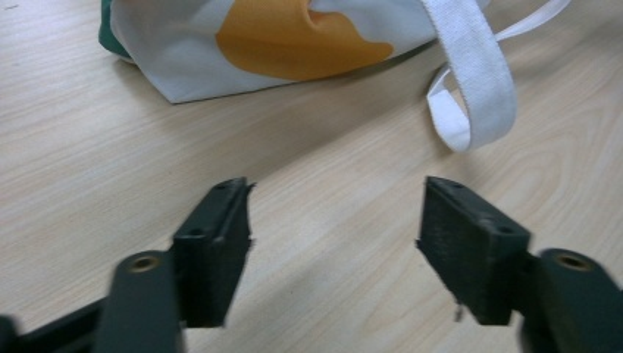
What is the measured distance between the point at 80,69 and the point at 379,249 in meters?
0.215

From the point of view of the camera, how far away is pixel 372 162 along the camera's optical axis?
0.185 meters

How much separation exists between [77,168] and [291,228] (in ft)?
0.370

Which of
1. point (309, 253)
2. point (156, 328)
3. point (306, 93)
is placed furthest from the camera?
point (306, 93)

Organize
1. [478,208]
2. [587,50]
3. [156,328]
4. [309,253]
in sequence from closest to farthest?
[156,328], [478,208], [309,253], [587,50]

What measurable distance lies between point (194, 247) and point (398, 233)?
11.6 centimetres

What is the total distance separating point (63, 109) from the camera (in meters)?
0.182

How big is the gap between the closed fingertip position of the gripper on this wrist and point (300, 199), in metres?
0.054

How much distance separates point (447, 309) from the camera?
14.0 centimetres

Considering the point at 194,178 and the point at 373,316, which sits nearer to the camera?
the point at 373,316

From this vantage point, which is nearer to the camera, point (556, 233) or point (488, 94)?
point (488, 94)

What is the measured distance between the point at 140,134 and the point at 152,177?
0.104 ft

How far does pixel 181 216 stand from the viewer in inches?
5.96

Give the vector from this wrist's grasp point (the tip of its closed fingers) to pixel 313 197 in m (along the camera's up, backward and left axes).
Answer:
(-0.003, -0.053, 0.009)

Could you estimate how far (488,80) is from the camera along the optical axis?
0.123 m

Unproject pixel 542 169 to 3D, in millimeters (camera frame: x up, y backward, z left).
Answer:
(4, -198, -145)

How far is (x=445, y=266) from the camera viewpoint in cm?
8.6

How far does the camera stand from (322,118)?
20.2 centimetres

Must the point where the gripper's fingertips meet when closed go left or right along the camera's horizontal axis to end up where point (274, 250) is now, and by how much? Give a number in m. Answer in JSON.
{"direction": "left", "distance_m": 0.027}

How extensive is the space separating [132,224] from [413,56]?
9.07 inches

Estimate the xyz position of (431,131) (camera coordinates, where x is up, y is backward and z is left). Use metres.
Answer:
(0.029, -0.207, -0.078)

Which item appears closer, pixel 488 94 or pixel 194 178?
pixel 488 94

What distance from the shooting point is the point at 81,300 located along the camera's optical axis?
0.125 metres

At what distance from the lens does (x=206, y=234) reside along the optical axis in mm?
68

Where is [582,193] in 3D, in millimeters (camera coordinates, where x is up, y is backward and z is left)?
(-10, -191, -163)

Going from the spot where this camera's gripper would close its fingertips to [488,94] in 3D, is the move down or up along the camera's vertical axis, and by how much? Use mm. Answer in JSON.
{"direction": "up", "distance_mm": 40}

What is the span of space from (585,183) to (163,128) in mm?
257
